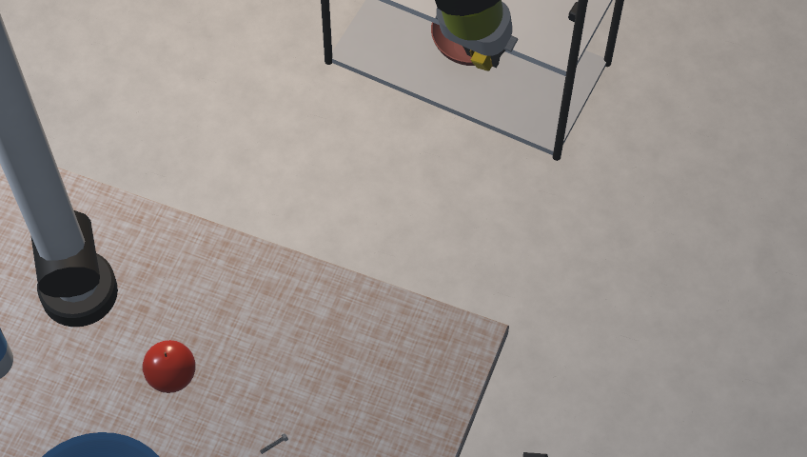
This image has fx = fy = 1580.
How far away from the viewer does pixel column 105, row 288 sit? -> 6.9 ft
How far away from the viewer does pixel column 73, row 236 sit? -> 6.5 ft
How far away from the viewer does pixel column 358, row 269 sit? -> 10.3 ft
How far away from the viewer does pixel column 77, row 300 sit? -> 6.9 ft
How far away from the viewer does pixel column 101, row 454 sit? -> 6.6 ft
